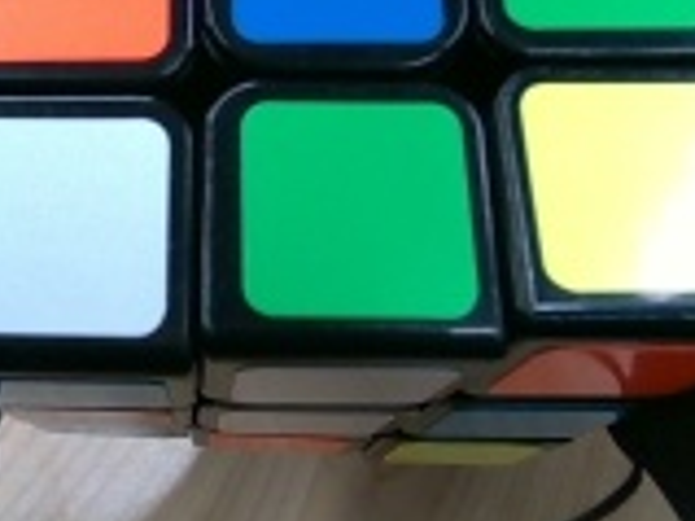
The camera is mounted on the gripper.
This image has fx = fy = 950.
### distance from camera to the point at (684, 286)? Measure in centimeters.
about 7.3 centimeters

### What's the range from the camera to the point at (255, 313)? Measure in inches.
about 2.7 inches

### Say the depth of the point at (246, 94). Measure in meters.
about 0.073 meters

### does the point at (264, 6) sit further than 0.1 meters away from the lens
no

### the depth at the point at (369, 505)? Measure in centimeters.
about 19.6 centimeters

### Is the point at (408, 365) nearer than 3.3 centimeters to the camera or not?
no

